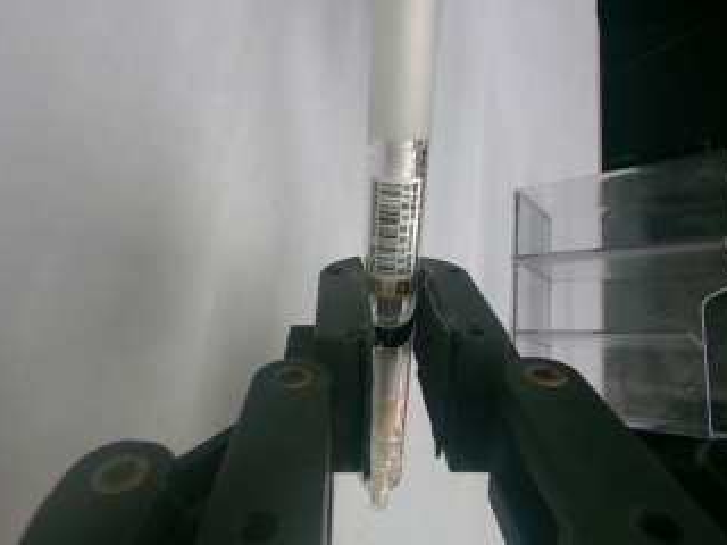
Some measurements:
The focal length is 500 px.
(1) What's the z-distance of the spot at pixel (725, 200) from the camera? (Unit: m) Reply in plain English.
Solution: About 0.221 meters from the camera.
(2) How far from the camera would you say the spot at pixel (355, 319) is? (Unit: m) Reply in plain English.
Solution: About 0.081 meters.
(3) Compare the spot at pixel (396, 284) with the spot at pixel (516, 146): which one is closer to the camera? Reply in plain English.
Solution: The spot at pixel (396, 284) is nearer the lens.
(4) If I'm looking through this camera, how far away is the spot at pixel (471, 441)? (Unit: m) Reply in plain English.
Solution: 0.077 meters from the camera.
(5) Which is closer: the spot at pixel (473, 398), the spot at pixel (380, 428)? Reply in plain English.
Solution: That's the spot at pixel (473, 398).
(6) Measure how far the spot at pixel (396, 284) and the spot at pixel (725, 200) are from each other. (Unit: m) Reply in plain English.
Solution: Close to 0.207 meters.
